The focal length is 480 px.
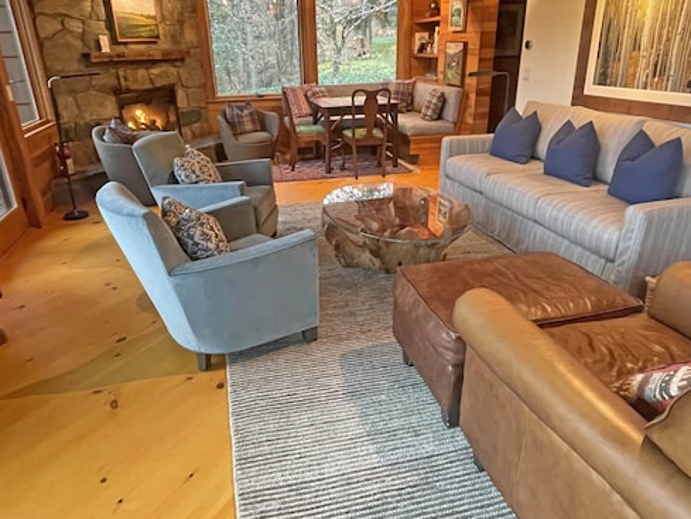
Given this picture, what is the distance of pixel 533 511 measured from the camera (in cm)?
128

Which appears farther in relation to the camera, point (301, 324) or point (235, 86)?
point (235, 86)

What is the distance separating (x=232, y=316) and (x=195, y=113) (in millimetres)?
4914

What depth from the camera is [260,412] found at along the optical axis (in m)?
1.99

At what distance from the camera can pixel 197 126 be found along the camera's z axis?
6.32 m

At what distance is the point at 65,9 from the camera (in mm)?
4966

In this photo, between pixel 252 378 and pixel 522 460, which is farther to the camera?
pixel 252 378

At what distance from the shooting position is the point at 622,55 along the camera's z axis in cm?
342

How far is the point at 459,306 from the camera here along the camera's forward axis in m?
1.46

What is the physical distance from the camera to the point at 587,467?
1.08 metres

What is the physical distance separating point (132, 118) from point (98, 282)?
3359mm

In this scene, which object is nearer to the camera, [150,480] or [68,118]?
[150,480]

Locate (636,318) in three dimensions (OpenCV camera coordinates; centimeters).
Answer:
(106, 22, 177)

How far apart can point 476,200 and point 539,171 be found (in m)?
0.50

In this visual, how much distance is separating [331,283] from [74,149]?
13.0 ft

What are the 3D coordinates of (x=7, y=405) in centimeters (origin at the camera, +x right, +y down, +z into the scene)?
(-143, 62, 208)

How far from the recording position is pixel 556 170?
11.1ft

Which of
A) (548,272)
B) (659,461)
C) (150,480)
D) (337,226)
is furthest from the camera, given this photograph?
(337,226)

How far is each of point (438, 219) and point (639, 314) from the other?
1306 mm

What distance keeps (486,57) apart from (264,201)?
372 cm

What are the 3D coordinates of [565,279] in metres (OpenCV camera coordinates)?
(0.91, 0.08, 2.00)

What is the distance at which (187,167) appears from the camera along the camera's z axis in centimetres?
303

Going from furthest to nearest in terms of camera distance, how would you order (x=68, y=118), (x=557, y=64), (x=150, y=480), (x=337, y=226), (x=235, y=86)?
(x=235, y=86), (x=68, y=118), (x=557, y=64), (x=337, y=226), (x=150, y=480)
